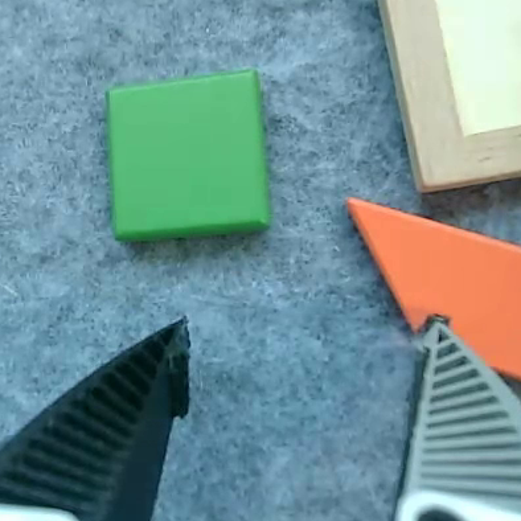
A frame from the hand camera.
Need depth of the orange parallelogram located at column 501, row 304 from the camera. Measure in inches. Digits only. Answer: 4.6
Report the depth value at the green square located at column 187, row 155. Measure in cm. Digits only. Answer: 12.9
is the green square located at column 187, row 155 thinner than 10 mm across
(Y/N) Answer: N.
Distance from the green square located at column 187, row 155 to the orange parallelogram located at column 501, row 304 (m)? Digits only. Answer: 0.070
